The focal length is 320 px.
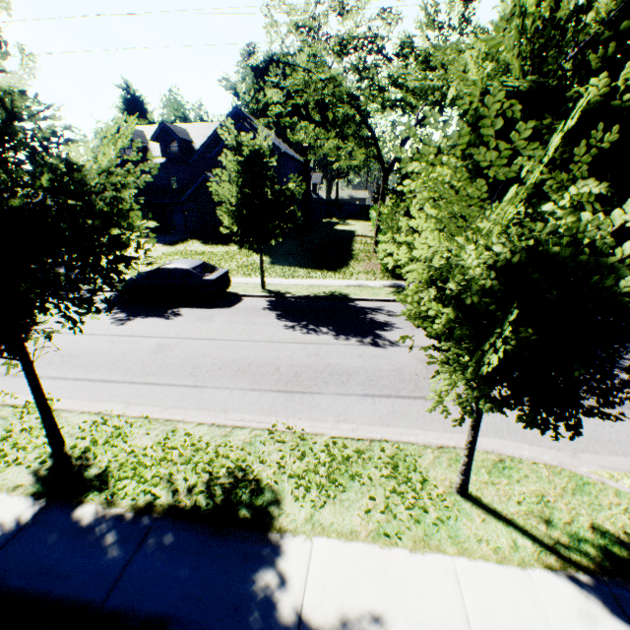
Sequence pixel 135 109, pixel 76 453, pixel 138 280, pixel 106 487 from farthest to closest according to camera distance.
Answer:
1. pixel 135 109
2. pixel 138 280
3. pixel 76 453
4. pixel 106 487

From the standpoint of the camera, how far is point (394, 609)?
3.45 metres

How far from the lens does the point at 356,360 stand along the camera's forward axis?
895cm

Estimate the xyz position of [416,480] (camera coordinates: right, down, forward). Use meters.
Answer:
(1.61, 2.62, 4.97)

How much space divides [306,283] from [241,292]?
350 cm

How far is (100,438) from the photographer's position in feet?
19.6

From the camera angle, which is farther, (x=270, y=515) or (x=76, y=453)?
(x=76, y=453)

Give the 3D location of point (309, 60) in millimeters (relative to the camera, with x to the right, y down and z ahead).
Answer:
(-974, -45793, 56688)

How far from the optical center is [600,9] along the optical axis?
2.74 metres

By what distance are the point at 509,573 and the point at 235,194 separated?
14.2 m

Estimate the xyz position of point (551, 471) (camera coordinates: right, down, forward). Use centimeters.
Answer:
(387, 255, 515)

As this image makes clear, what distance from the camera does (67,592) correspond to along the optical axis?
3.64 meters

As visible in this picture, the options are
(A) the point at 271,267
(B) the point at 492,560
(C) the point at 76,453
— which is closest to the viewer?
(B) the point at 492,560

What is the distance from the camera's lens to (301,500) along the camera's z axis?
468 centimetres

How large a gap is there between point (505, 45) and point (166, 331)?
11228 millimetres

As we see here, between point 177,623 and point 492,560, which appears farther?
point 492,560

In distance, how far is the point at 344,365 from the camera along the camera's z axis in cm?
869

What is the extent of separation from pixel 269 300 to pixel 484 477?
11035 millimetres

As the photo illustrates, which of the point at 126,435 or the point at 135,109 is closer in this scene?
the point at 126,435

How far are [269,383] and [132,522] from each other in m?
3.95

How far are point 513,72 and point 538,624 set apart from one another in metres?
5.33

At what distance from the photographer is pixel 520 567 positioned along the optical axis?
3.82 meters

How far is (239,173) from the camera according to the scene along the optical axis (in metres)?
13.5
